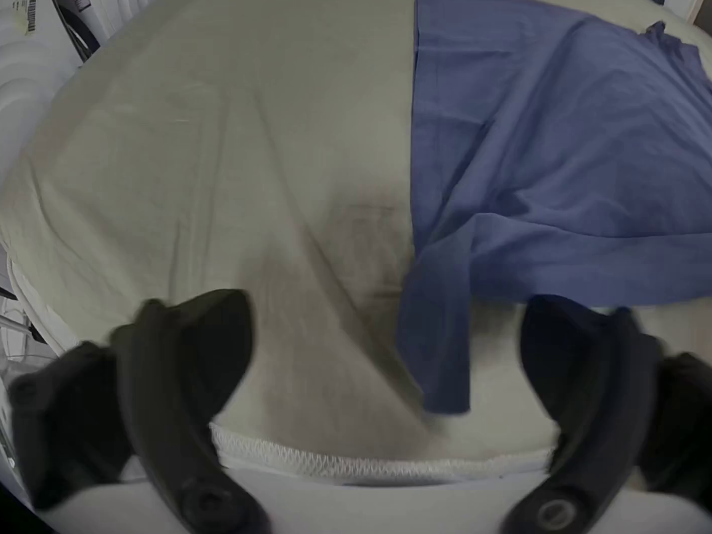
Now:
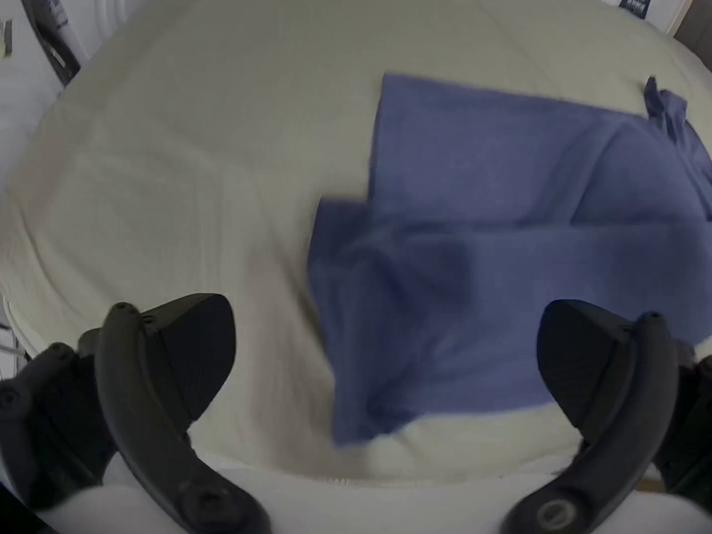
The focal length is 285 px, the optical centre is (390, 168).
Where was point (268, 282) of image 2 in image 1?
[281, 209]
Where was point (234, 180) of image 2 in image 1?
[251, 111]
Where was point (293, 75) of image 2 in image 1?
[318, 24]
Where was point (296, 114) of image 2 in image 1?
[321, 53]
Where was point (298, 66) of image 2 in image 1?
[323, 18]
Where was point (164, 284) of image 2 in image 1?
[158, 219]
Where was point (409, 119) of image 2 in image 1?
[441, 55]
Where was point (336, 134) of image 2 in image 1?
[365, 68]
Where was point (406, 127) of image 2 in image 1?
[439, 62]
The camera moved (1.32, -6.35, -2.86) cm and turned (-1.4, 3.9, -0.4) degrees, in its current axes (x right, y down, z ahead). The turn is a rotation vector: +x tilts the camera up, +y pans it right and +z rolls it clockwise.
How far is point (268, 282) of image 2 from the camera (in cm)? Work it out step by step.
In image 1: (281, 209)
Lens distortion: too large to triangulate
Depth ≈ 18.7 cm
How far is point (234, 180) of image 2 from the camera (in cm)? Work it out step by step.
In image 1: (251, 111)
Lens distortion: too large to triangulate
Depth ≈ 23.2 cm
